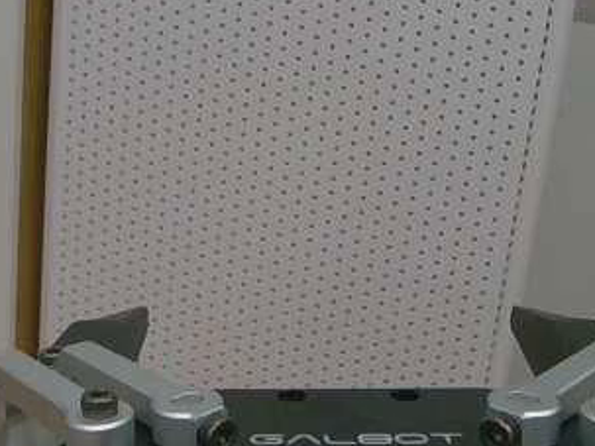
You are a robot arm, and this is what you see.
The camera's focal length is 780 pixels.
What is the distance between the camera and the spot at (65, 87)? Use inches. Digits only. 33.6
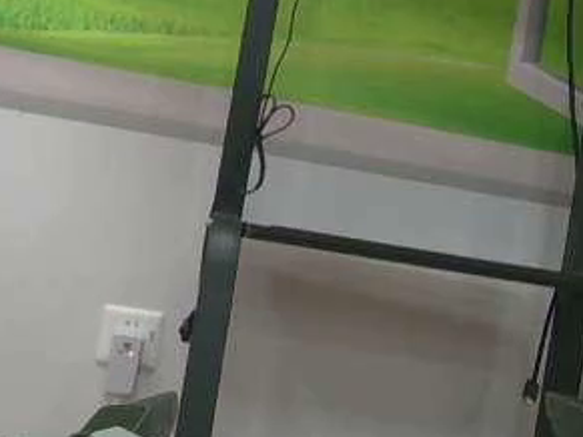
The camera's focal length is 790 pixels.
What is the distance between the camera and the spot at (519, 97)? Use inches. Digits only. 48.8
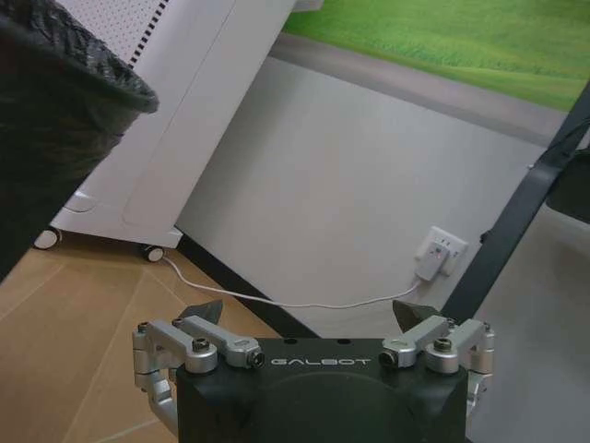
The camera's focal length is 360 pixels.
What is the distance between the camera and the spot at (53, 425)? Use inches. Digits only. 14.8
